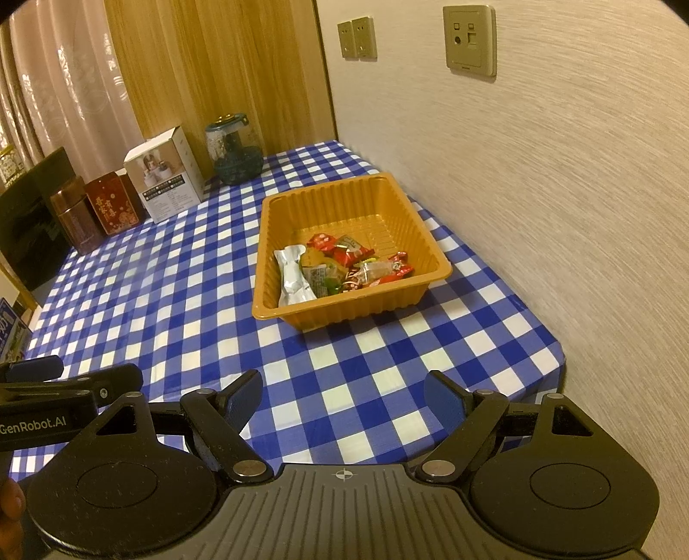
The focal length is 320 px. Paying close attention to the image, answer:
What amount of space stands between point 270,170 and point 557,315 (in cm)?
68.5

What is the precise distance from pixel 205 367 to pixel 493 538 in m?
0.37

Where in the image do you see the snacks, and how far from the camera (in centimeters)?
(344, 267), 43.2 centimeters

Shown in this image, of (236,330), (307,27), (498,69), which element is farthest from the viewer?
(307,27)

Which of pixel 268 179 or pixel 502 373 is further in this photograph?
pixel 268 179

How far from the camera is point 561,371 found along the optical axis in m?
0.29

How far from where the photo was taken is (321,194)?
0.50m

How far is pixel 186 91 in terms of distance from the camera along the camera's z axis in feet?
1.95

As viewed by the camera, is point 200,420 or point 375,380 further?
point 375,380

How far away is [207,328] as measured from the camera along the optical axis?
0.40 m

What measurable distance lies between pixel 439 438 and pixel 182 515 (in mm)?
264

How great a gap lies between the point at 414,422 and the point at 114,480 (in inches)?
10.60

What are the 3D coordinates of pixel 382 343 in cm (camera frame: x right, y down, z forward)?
(4.2, 5.0, 34.5)

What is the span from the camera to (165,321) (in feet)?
1.40

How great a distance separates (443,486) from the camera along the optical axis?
0.05 m

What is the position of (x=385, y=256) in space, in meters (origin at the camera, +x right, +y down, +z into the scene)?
(0.058, -0.057, 0.446)

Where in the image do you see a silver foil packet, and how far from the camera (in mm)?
(293, 275), 377 mm

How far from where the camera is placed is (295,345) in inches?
14.20

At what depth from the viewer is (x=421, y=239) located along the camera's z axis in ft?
1.20
